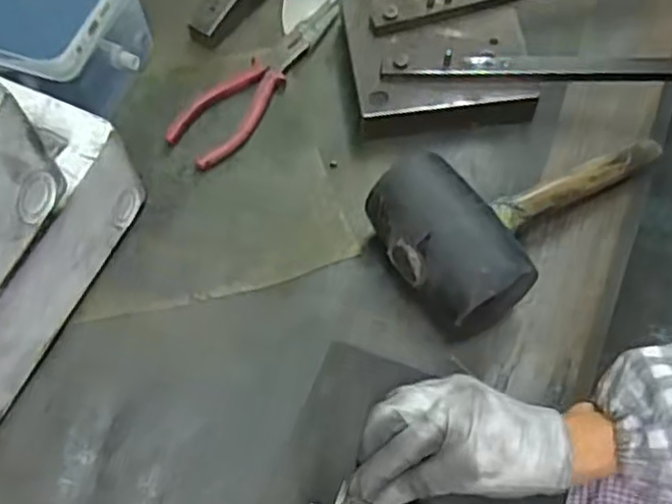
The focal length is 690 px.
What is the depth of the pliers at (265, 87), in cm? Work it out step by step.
Edges: (176, 144), (329, 3)
Real size across the view ≈ 16.8 cm
Size in the image = √((329 − 176)² + (144 − 3)²) = 208 px
Distance = focal length × real size / size in the image = 690 × 16.8 / 208 = 55.7 cm
